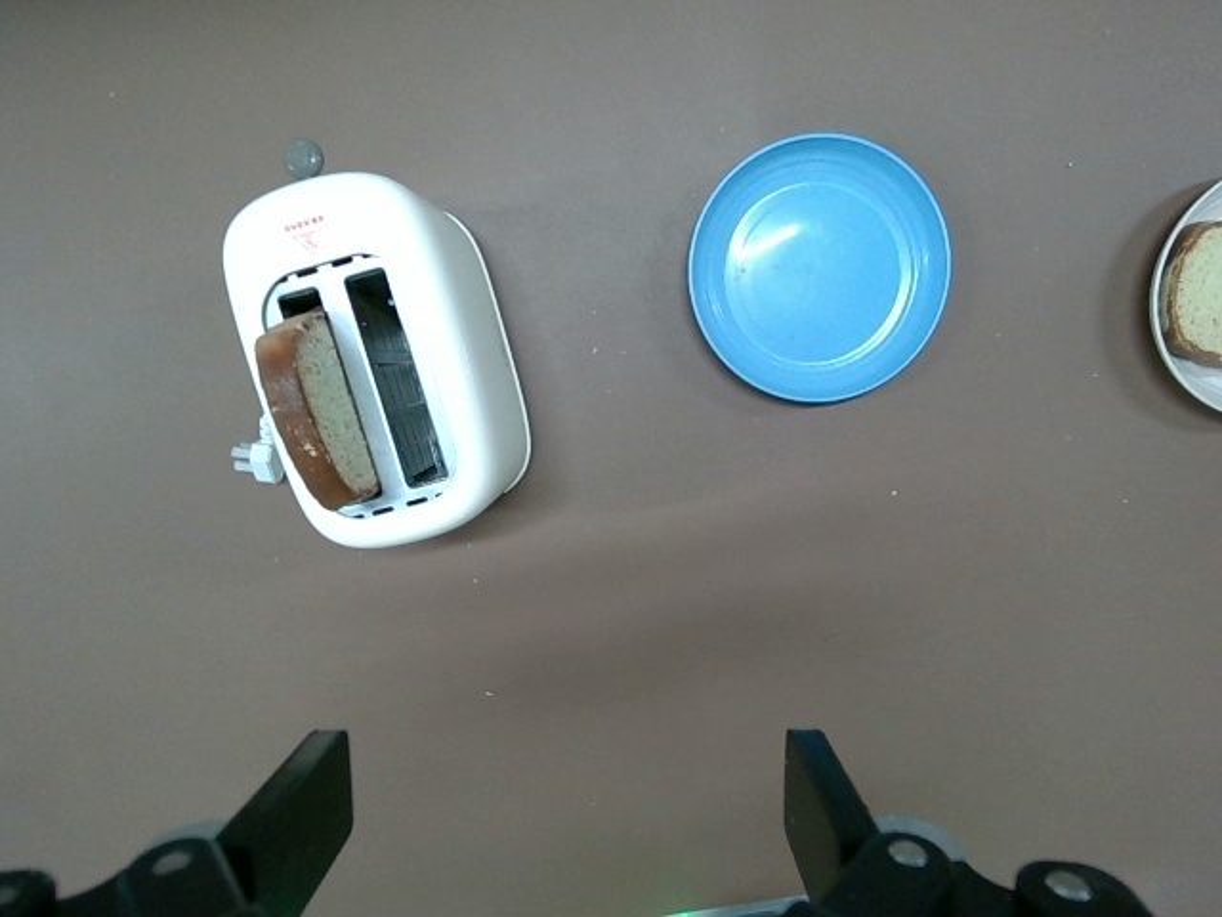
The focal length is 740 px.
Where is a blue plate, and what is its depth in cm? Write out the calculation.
Position in the image: (821, 243)
Edges: (820, 134), (820, 402)
Span in the image = 402 - 134 = 268 px
True span: about 19.9 cm
Distance from the camera = focal length * true span / span in the image = 740 * 19.9 / 268 = 54.9 cm
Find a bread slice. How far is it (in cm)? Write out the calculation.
Position in the image: (316, 419)
Edges: (284, 321), (343, 504)
Span in the image = sqrt((343 - 284)^2 + (504 - 321)^2) = 192 px
True span: about 10.0 cm
Distance from the camera = focal length * true span / span in the image = 740 * 10.0 / 192 = 38.5 cm
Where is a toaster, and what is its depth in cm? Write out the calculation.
Position in the image: (350, 247)
Edges: (336, 173), (398, 543)
Span in the image = sqrt((398 - 336)^2 + (543 - 173)^2) = 375 px
True span: about 21.8 cm
Distance from the camera = focal length * true span / span in the image = 740 * 21.8 / 375 = 43.0 cm
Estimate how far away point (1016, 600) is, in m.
0.617
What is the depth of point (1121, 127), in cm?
56.1
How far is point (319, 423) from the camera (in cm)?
37.9
